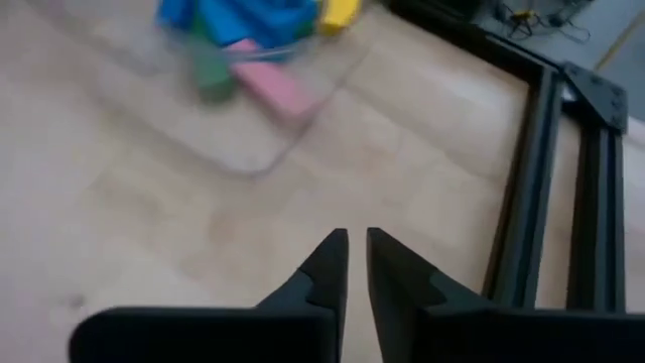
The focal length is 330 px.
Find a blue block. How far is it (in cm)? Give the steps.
Position in the image: (177, 16)
Endpoints: (156, 15), (192, 15)
Span in the image = 192 - 156 = 36 px
True span ≈ 2.2 cm
Depth = focal length · true span / span in the image = 330 · 2.2 / 36 = 20.2 cm
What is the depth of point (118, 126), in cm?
20.5
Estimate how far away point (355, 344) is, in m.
0.169
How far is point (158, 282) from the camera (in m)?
0.167
